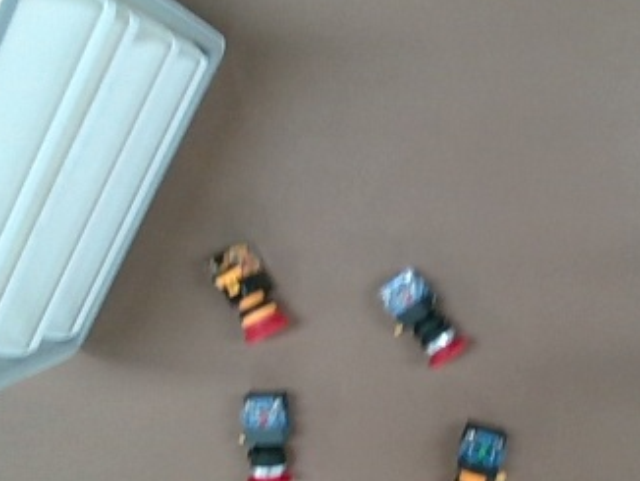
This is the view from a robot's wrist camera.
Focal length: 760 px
[request] checking depth order, the spot at pixel (313,12) or the spot at pixel (20,201) nearer the camera? Reply in plain English.
[reply] When the spot at pixel (313,12) and the spot at pixel (20,201) are compared by distance to the camera, the closer is the spot at pixel (20,201).
[request] how far is it the spot at pixel (207,360) to the spot at pixel (591,285)
Round it. Reply in plain English.
[reply] Straight-line distance, the spot at pixel (207,360) to the spot at pixel (591,285): 33 centimetres.
[request] The spot at pixel (346,415) is less than 30 centimetres from camera, true?
[reply] no
[request] Checking: how far is the spot at pixel (313,12) from the spot at pixel (20,201)? Round it. Reply in plain English.
[reply] The spot at pixel (313,12) and the spot at pixel (20,201) sit about 29 centimetres from each other.
